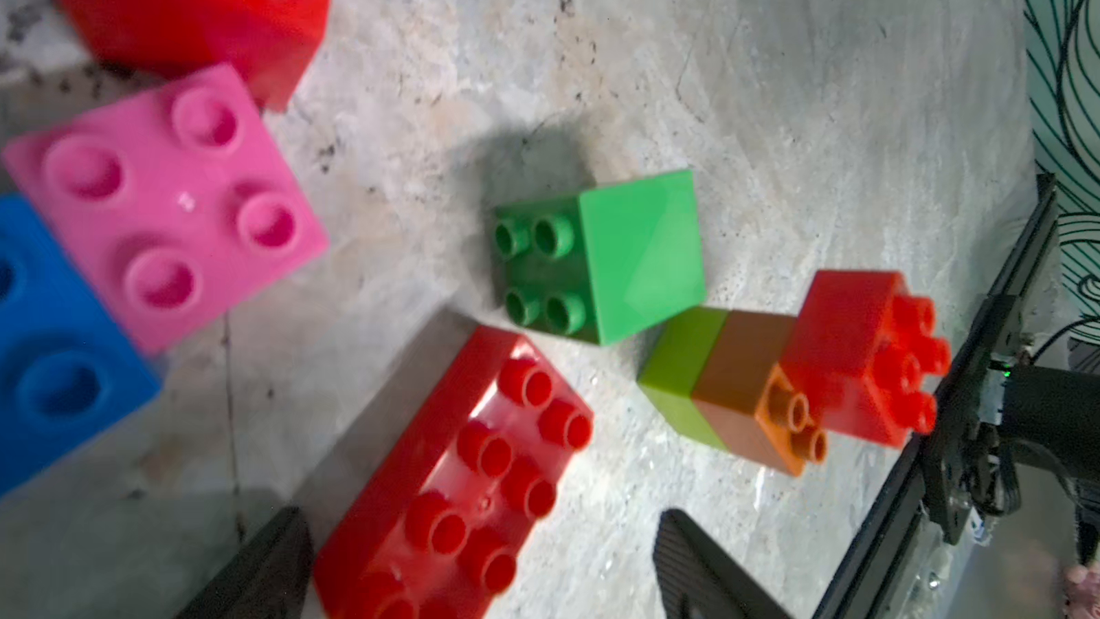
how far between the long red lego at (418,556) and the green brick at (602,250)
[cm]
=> Approx. 7.1 centimeters.
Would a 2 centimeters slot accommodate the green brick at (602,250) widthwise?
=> No.
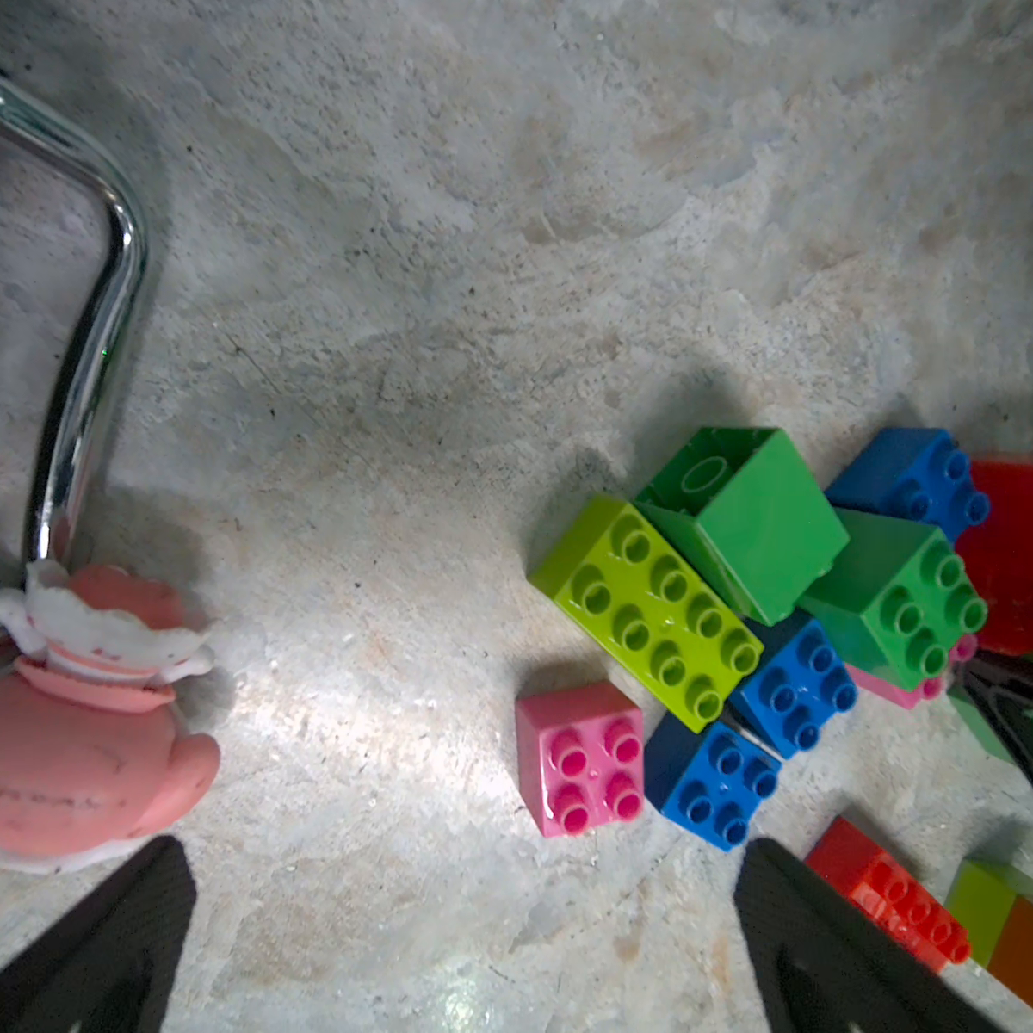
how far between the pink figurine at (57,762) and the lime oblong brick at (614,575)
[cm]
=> Approx. 12.7 centimeters.
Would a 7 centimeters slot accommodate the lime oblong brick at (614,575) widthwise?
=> Yes.
